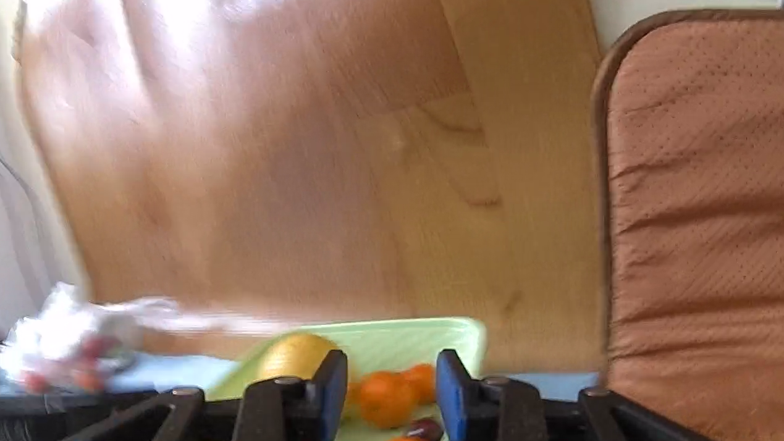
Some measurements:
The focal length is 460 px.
### If someone slid the orange fruit at 388,400 over to the brown cushion at 748,130, would it travel up or down in the frame?
(A) up (B) down
A

### which direction does the brown cushion at 748,130 have to move sideways to be centered in the pic?
(A) left (B) right
A

### Would a 5 centimeters gap between the fingers be too small for the orange fruit at 388,400?
(A) Yes (B) No
B

### relative to the brown cushion at 748,130, is the orange fruit at 388,400 left or right in the picture?
(A) right (B) left
B

